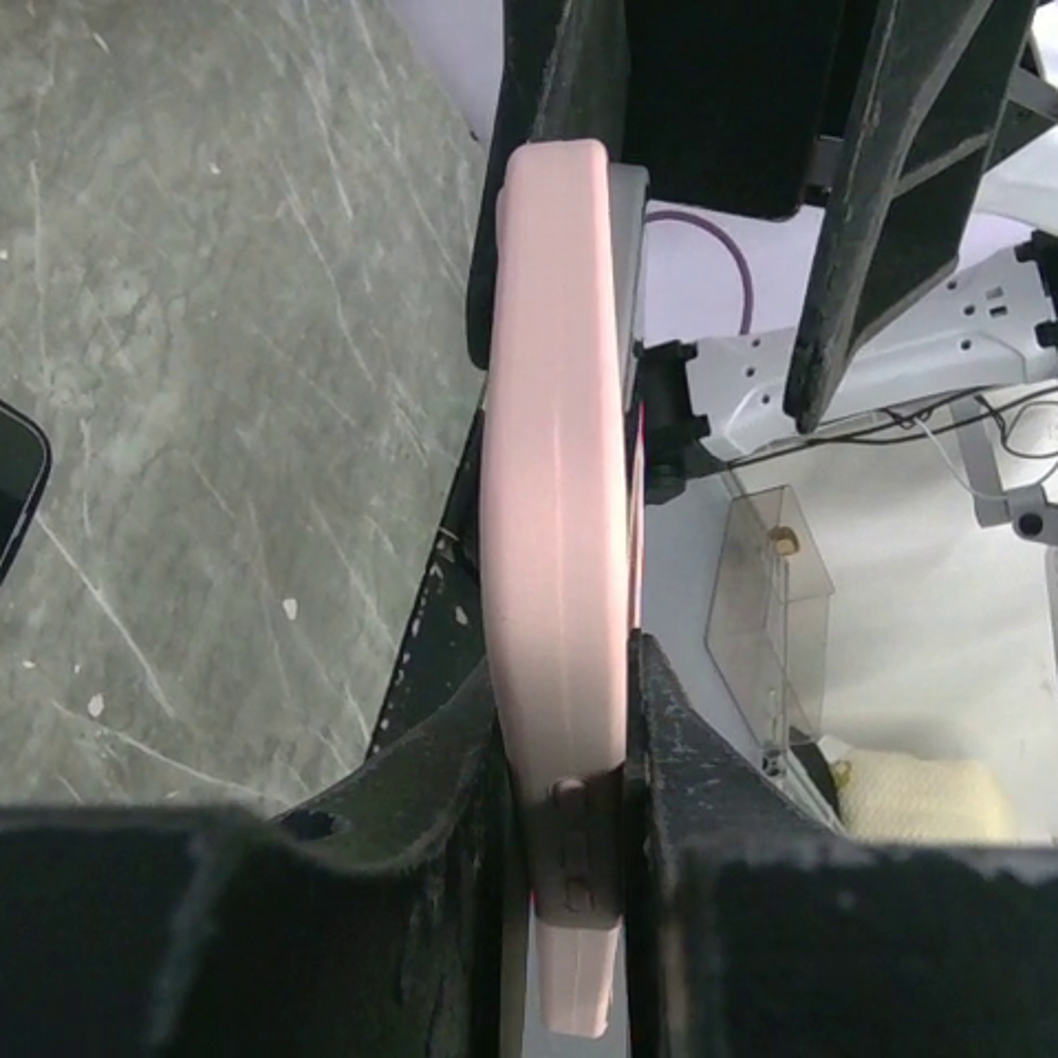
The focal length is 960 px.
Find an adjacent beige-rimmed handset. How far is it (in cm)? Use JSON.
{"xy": [560, 534], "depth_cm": 7.6}
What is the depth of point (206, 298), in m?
0.440
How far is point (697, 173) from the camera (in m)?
0.190
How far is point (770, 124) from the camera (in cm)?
18.2
